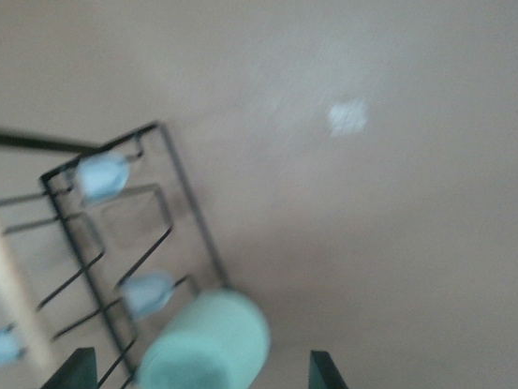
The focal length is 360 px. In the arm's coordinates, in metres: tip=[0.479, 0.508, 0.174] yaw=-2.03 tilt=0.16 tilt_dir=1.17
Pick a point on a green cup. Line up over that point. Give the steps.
Green cup: pixel (205, 362)
Going straight down, the gripper lands at: (247, 265)
Offset right in the image ~ -0.016 m
Offset up in the image ~ -0.038 m
Image right, in the arm's axes = (cos(yaw), sin(yaw)) = (cos(-2.03), sin(-2.03)) = (-0.443, -0.896)
Image up, in the arm's axes = (-sin(yaw), cos(yaw)) = (0.896, -0.443)
Move = offset right * image right + offset up * image up = -0.016 * (-0.443, -0.896) + (-0.038) * (0.896, -0.443) = (-0.027, 0.031) m
New position = tip + move = (0.479, 0.508) + (-0.027, 0.031) = (0.452, 0.539) m
Length of the move = sqrt((-0.027)**2 + 0.031**2) = 0.041 m
Already lined up (within 0.02 m)? 0.041 >= 0.02, so no
